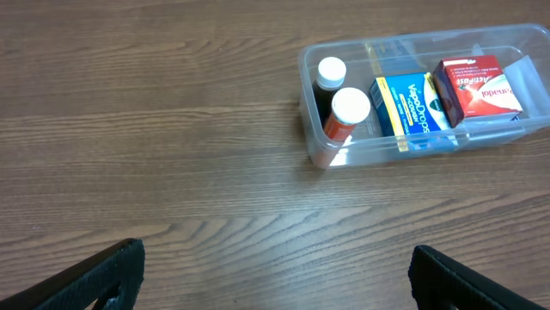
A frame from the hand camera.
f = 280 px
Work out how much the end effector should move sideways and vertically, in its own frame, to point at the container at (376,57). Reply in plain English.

In the gripper's own frame, pointing the fingers straight at the container at (376,57) calls for a shift of 12.8 cm to the right and 2.9 cm up.

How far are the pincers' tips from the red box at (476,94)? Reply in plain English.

Distance from the fingertips to the red box at (476,94): 36.3 cm.

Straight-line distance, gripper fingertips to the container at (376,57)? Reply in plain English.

The gap from the gripper tips to the container at (376,57) is around 32.9 cm.

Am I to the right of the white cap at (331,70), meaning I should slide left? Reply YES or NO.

NO

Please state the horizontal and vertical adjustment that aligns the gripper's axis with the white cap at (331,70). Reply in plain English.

Aligning the claw with the white cap at (331,70) in the gripper frame takes 5.7 cm to the right and 2.4 cm up.

